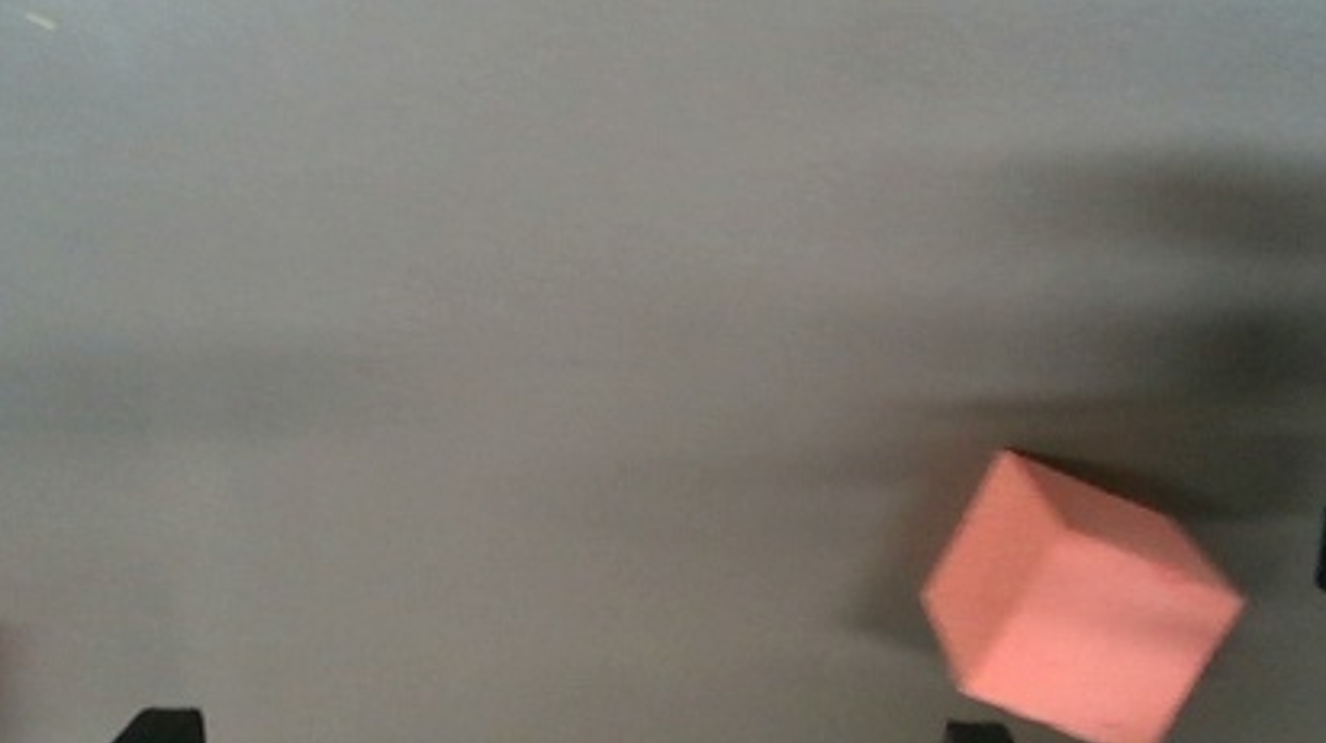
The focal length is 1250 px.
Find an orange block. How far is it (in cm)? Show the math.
Position in the image: (1083, 606)
Edge pixels: (940, 552), (1207, 664)
Size in the image = √((1207 − 940)² + (664 − 552)²) = 290 px
Real size ≈ 8.8 cm
Depth = focal length × real size / size in the image = 1250 × 8.8 / 290 = 37.9 cm
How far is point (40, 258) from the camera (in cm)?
39.3
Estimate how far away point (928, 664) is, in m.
0.431
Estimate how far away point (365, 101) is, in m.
0.380
